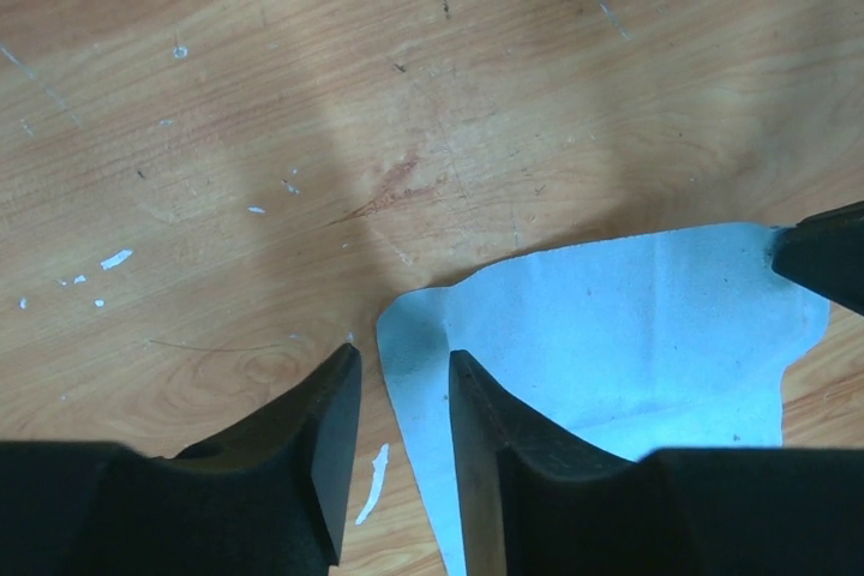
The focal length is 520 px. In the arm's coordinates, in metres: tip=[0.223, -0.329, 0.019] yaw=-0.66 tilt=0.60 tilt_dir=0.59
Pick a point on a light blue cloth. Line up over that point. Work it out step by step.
Light blue cloth: at (640, 333)
Going straight down, the gripper lands at: (395, 344)
Offset right in the image ≈ 0.081 m
Offset up in the image ≈ 0.000 m
Image right, in the arm's axes = (cos(yaw), sin(yaw)) = (cos(-0.66), sin(-0.66)) = (0.790, -0.613)
Image up, in the arm's axes = (-sin(yaw), cos(yaw)) = (0.613, 0.790)
Move = offset right · image right + offset up · image up = 0.081 · (0.790, -0.613) + 0.000 · (0.613, 0.790) = (0.064, -0.050) m
New position = tip + move = (0.223, -0.329) + (0.064, -0.050) = (0.287, -0.379) m
Length of the move = √(0.064² + (-0.050)²) = 0.081 m
Lined up already (within 0.02 m)? 0.081 ≥ 0.02, so no
